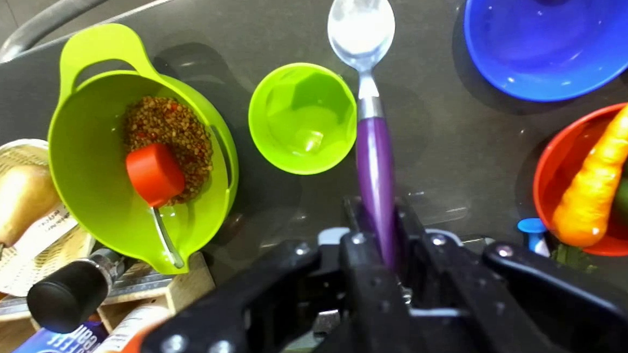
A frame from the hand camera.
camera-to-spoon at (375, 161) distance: 167 mm.
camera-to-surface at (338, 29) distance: 200 mm.
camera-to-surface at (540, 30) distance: 359 mm.
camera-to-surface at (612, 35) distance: 337 mm.
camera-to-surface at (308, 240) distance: 461 mm.
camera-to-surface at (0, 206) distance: 415 mm.
